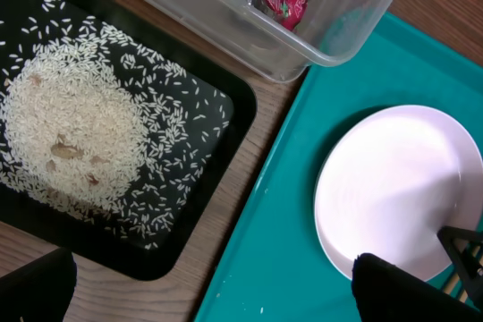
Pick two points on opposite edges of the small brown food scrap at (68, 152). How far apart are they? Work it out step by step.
Physical size ≈ 2.6 cm
Opposite edges: (51, 148), (81, 155)
Apparent size = √((81 − 51)² + (155 − 148)²) = 31 px
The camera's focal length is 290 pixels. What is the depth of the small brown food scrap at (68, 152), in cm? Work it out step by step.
Depth = focal length × physical size / apparent size = 290 × 2.6 / 31 = 24.3 cm
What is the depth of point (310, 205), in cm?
29.4
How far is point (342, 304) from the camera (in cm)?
31.3
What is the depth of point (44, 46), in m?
0.241
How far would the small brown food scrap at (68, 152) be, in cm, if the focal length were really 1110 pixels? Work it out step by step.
Depth = focal length × physical size / apparent size = 1110 × 2.6 / 31 = 93.1 cm
